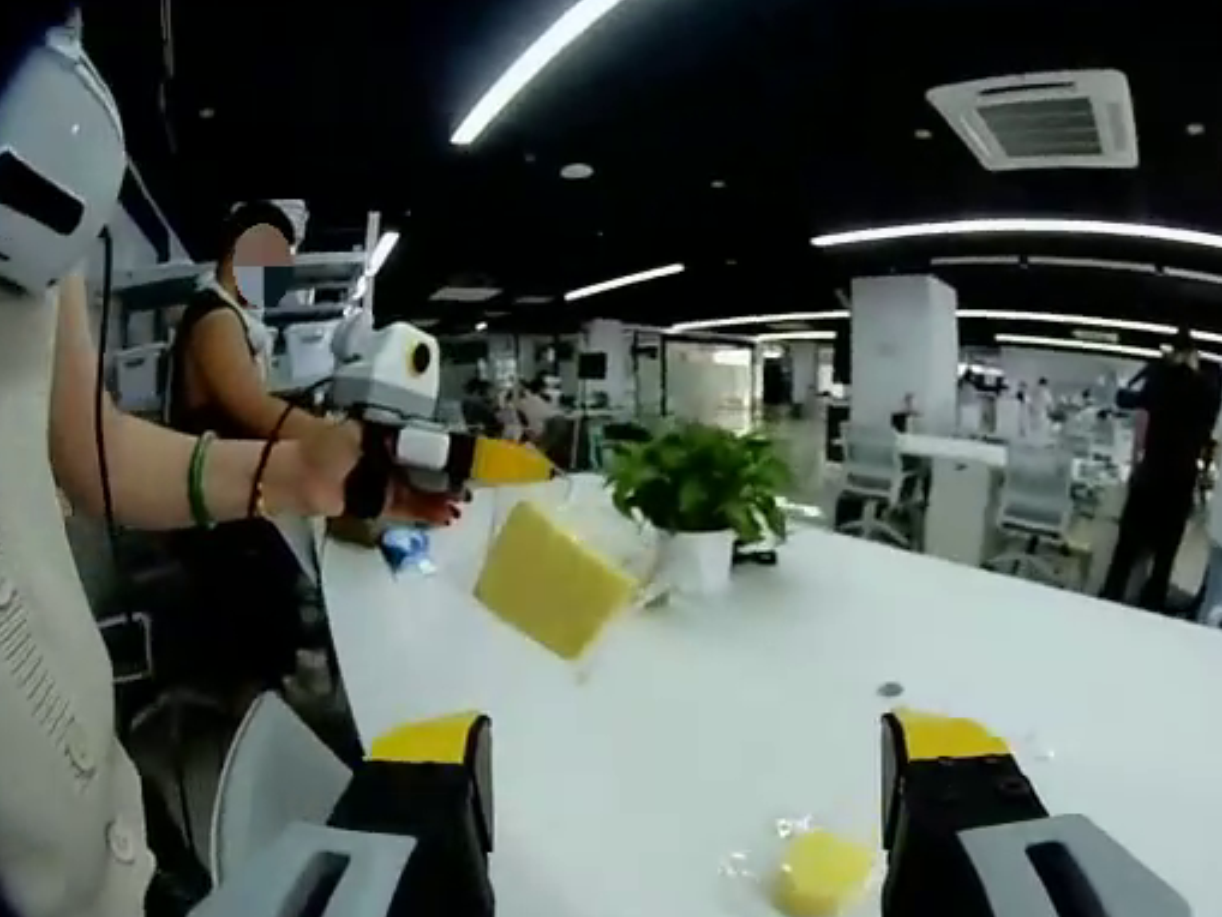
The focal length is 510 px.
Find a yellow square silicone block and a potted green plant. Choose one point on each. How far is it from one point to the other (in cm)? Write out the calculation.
Yellow square silicone block: at (543, 579), depth ≈ 29.6 cm
Potted green plant: at (697, 481), depth ≈ 85.7 cm
Difference in the image plane ≈ 13.4 cm
Depth difference = 85.7 − 29.6 = 56.1 cm
Distance = √(difference in the image plane² + depth difference²) = √(13.4² + 56.1²) = 57.7 cm
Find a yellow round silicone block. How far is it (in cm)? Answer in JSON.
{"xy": [827, 867], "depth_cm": 31.7}
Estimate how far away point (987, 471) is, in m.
2.805
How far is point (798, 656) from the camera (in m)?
0.731
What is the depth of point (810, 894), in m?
0.295
